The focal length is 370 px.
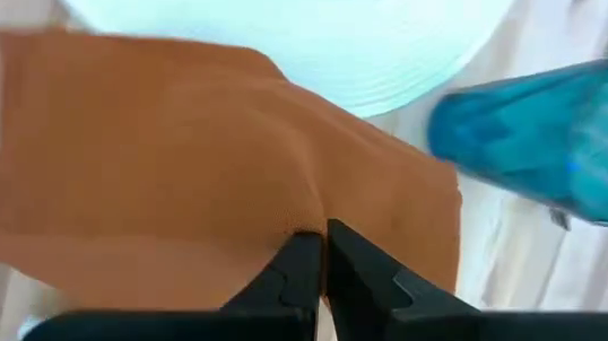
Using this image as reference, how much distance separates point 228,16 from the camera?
218mm

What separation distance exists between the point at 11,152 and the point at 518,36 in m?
0.36

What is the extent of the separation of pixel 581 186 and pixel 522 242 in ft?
0.60

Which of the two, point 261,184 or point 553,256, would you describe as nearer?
point 261,184

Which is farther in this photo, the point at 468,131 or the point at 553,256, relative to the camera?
the point at 553,256

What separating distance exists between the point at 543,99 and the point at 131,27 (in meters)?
0.23

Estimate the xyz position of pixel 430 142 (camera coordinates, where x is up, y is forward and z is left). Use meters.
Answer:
(0.021, 0.288, -0.097)

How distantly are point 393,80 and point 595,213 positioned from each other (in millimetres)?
141

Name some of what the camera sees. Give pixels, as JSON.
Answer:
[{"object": "napkin", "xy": [158, 167]}]

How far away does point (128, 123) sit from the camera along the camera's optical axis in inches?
6.96

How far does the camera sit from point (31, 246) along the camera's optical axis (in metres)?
0.18

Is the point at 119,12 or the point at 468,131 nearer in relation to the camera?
the point at 119,12

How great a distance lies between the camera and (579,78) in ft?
0.61

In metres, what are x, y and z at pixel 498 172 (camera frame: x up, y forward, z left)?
(-0.001, 0.227, -0.117)

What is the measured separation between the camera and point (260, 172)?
0.13 metres

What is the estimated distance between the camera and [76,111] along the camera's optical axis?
0.18 meters

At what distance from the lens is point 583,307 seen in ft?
1.29

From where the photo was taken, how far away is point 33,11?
0.18 m
